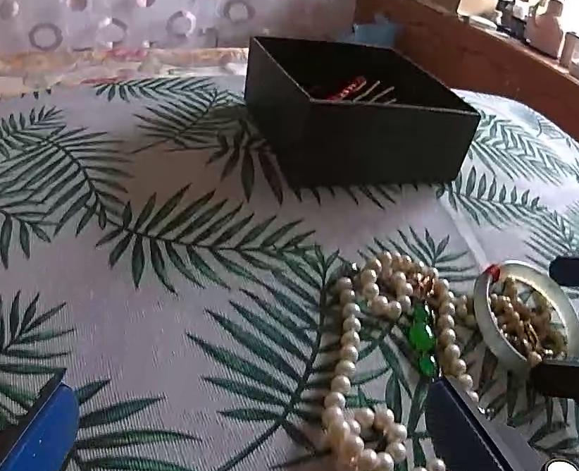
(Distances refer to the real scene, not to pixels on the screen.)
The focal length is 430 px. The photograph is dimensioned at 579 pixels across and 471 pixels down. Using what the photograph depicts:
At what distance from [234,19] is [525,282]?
2116 mm

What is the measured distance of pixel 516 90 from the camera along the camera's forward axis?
1392 mm

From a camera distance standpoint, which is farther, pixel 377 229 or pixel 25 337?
pixel 377 229

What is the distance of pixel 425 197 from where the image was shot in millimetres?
278

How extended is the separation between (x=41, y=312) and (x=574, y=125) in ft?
5.073

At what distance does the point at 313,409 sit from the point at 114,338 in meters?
0.083

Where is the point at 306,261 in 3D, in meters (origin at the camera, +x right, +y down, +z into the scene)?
(0.009, 0.013, 0.213)

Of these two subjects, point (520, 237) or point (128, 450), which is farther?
point (520, 237)

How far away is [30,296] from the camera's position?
167mm

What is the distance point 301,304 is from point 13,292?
0.132 meters

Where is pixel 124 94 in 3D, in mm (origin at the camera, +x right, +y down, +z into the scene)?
(-136, -120, 332)

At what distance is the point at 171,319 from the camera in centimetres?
17.3

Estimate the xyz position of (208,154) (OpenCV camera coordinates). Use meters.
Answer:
(-0.052, -0.053, 0.276)

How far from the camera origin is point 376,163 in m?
0.265

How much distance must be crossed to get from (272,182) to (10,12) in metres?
2.011

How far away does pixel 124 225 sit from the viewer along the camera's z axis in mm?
212

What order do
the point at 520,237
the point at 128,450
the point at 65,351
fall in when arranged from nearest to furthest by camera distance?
1. the point at 128,450
2. the point at 65,351
3. the point at 520,237

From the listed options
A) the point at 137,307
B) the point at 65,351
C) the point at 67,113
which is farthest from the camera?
the point at 67,113

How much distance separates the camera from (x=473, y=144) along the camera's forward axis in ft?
1.200

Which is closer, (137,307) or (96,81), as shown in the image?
(137,307)

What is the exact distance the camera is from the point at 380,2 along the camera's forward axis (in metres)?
1.975

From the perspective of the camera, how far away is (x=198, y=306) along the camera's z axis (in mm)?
181

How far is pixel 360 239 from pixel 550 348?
0.397 ft
